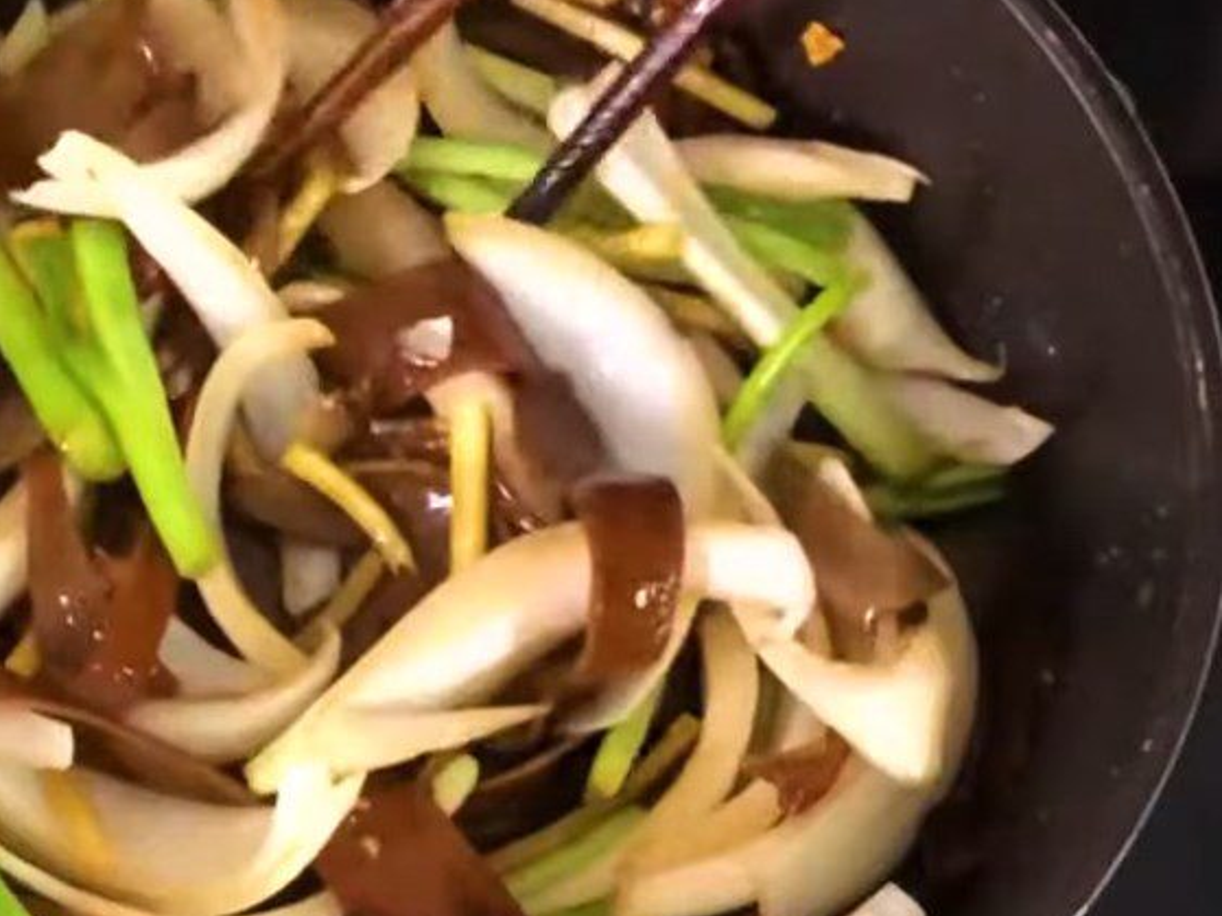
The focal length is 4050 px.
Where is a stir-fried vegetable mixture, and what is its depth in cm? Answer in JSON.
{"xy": [285, 582], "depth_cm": 55.1}
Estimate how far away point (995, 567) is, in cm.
56.1
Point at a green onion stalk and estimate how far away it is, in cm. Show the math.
Pixel: (138, 396)
Edges: (86, 217), (195, 576)
Apparent span = sqrt((195 - 86)^2 + (576 - 217)^2) = 375 px
Actual span ≈ 5.0 cm
Depth = focal length * actual span / apparent span = 4050 * 5.0 / 375 = 54.0 cm
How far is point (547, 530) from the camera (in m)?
0.521
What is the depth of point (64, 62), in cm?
56.2
